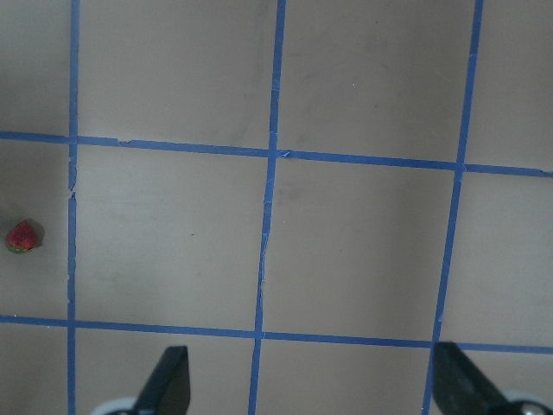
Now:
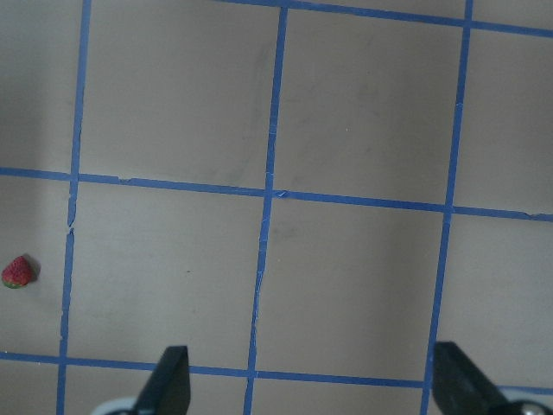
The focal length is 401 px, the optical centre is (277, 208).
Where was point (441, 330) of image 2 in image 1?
[449, 291]
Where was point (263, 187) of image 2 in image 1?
[266, 147]
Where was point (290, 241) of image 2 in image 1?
[296, 202]
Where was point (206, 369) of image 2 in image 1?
[213, 331]
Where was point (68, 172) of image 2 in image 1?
[67, 135]
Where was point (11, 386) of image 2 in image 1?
[23, 349]
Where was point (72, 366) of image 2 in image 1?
[80, 328]
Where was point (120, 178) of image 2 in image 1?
[120, 140]
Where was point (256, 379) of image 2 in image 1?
[263, 339]
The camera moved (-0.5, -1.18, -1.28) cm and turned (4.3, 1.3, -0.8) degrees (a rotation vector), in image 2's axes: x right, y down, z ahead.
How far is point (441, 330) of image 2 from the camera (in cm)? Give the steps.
In image 1: (449, 291)
Lens distortion: small
With the camera's turn undone = (449, 291) rotated by (-4.3, -1.3, 0.8) degrees = (440, 324)
Disparity in y = 324 - 330 = -6 px, too small to triangulate
Depth by eye ≈ 53.6 cm
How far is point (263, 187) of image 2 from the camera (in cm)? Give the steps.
In image 1: (266, 147)
Lens distortion: small
With the camera's turn undone = (266, 147) rotated by (-4.3, -1.3, 0.8) degrees = (258, 177)
Disparity in y = 177 - 187 = -10 px
Pixels from centre = 177 - 208 = -31 px
Depth = (focal length · move down - pixels from centre · move ahead) / disparity = (401 · (-1.18) - (-31) · (-1.28)) / (-10) = (-473.18 - 39.68) / (-10) = -512.86 / (-10) = 51.3 cm
